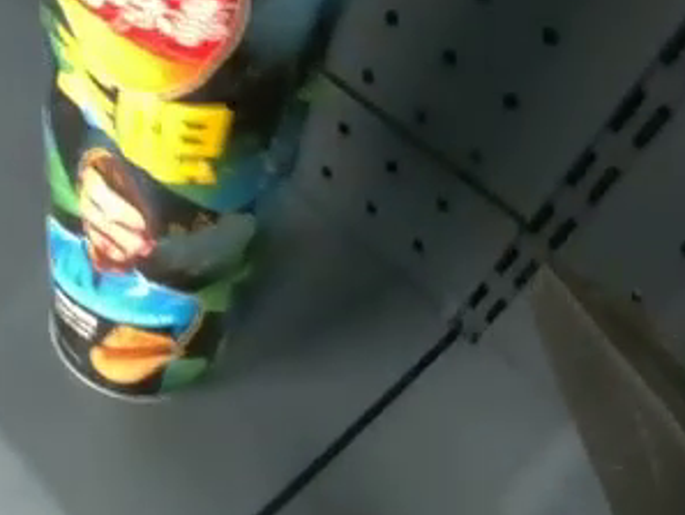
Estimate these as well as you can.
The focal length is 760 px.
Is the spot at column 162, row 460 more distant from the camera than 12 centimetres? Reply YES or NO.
YES

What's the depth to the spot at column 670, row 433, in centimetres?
Looks like 9.4 centimetres.

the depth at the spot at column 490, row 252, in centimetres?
27.8 centimetres, roughly.

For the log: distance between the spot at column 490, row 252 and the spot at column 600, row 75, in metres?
The distance is about 0.077 metres.

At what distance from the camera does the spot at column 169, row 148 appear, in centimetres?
Its depth is about 16.2 centimetres.

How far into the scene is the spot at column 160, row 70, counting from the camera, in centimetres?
The depth is 14.6 centimetres.

